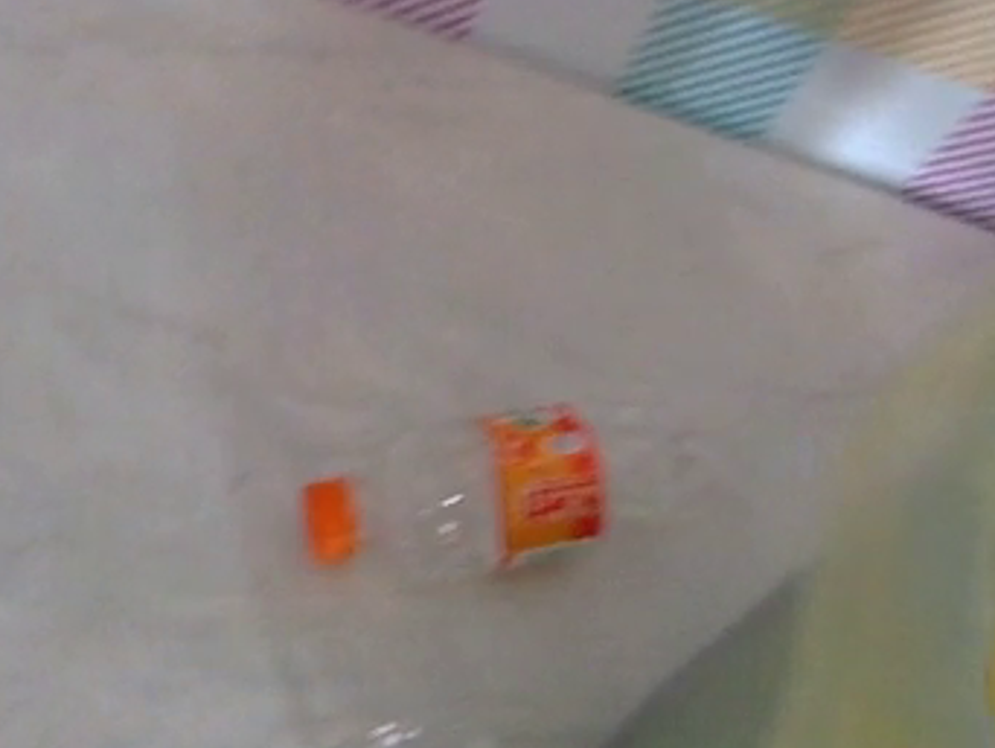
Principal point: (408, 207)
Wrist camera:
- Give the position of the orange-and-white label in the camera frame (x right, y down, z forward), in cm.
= 5.4, 10.1, 43.4
